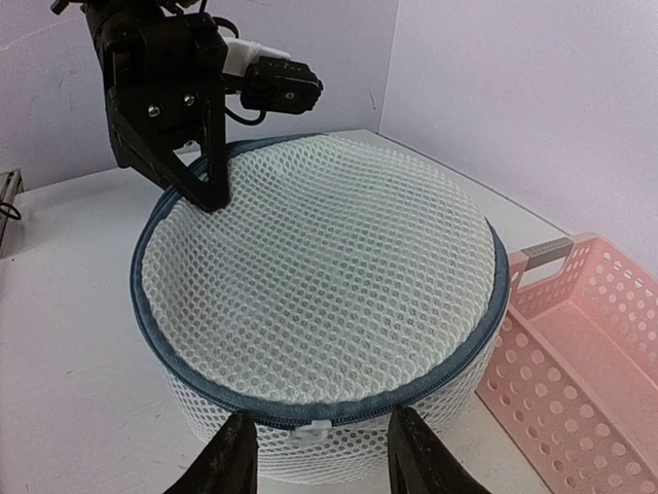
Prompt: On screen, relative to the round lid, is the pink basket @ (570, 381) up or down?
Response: down

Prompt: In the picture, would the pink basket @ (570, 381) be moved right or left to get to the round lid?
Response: left

